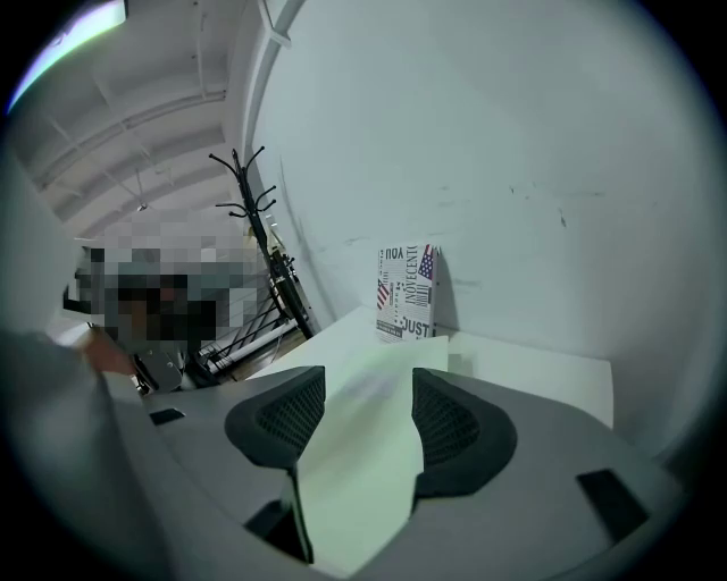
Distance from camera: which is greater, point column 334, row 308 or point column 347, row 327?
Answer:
point column 334, row 308
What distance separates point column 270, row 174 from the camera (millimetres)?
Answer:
1003 millimeters
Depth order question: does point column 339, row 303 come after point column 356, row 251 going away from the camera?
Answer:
yes
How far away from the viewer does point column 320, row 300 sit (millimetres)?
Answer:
1199 millimeters
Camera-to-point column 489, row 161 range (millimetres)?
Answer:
219 millimeters
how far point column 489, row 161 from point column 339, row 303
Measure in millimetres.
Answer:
873 millimeters
